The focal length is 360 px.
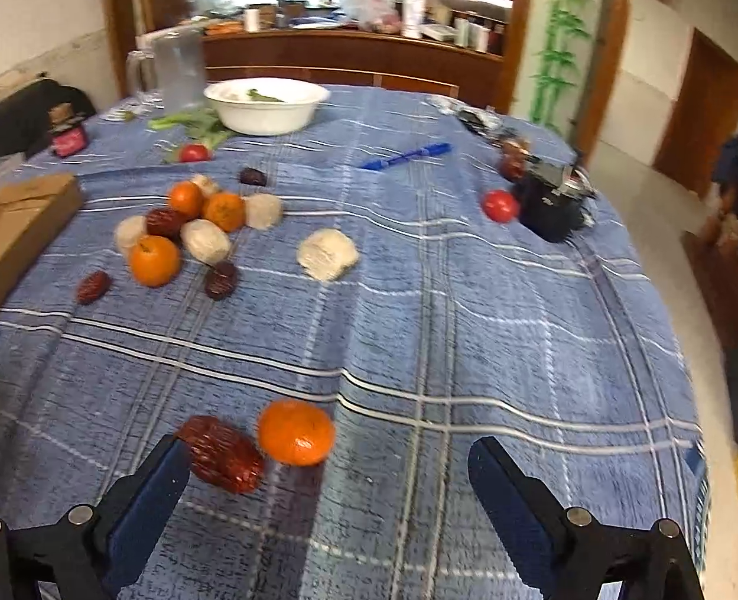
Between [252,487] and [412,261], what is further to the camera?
[412,261]

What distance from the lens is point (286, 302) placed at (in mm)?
223

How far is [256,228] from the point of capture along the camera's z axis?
0.891ft

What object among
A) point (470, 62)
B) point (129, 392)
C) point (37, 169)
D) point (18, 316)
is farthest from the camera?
point (470, 62)

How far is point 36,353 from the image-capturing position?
171 mm

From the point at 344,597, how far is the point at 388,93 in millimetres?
645

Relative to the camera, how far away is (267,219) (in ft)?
0.884

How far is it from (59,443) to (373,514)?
17.7 centimetres

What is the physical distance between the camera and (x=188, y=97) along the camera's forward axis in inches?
16.78

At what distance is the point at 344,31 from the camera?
0.764 m

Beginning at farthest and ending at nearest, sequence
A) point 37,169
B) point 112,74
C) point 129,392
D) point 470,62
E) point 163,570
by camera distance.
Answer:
point 112,74 > point 470,62 > point 37,169 > point 129,392 > point 163,570

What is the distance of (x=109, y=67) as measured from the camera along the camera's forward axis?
1.097 m

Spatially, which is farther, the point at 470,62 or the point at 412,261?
the point at 470,62

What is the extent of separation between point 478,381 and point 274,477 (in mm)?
119

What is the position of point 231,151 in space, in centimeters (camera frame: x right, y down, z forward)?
(-15.0, -17.3, 36.8)

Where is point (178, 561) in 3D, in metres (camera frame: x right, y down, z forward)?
(-0.081, 0.114, 0.112)

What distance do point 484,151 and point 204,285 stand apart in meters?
0.373

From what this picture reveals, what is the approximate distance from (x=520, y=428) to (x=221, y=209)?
9.71 inches

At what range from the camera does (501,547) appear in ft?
0.431

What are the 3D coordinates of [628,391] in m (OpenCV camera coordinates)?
(0.174, 0.054, 0.190)

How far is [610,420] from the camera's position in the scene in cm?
17.7

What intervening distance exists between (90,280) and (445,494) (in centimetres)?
26.7

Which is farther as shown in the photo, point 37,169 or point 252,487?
point 37,169
